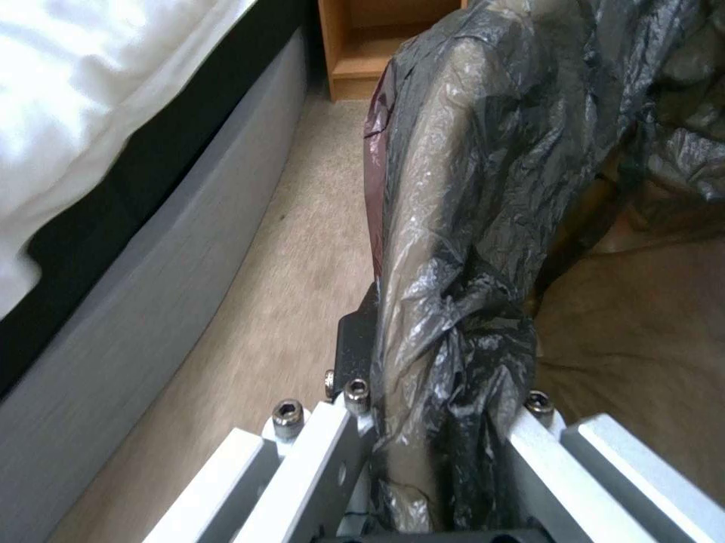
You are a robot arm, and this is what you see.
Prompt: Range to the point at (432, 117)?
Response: 0.111 meters.

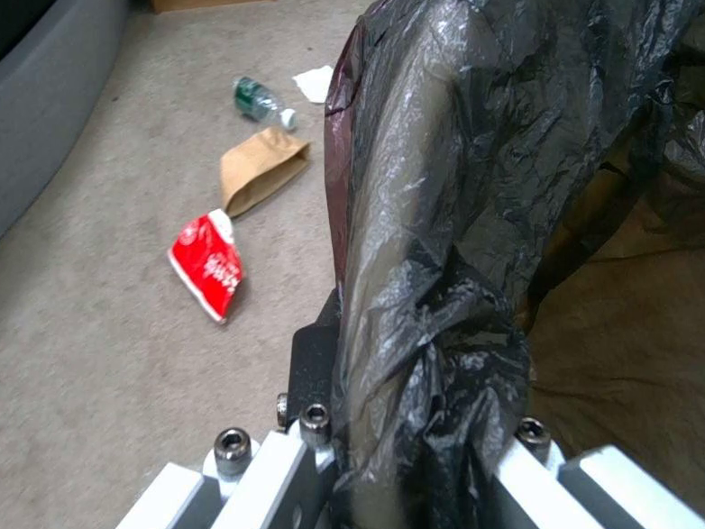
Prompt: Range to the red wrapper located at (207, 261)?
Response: 0.655 meters.

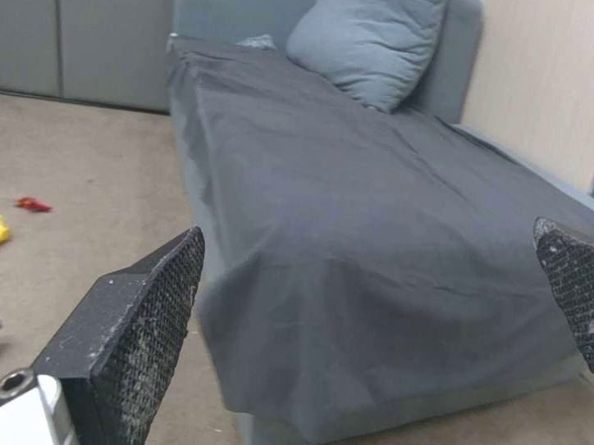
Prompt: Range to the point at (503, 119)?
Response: 1.053 meters.

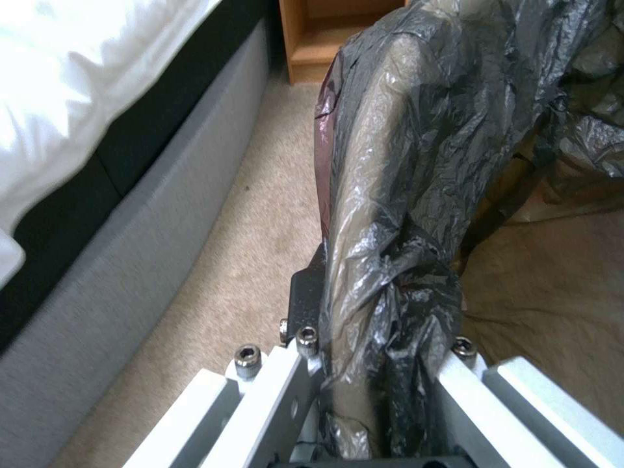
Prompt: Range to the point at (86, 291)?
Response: 0.474 meters.

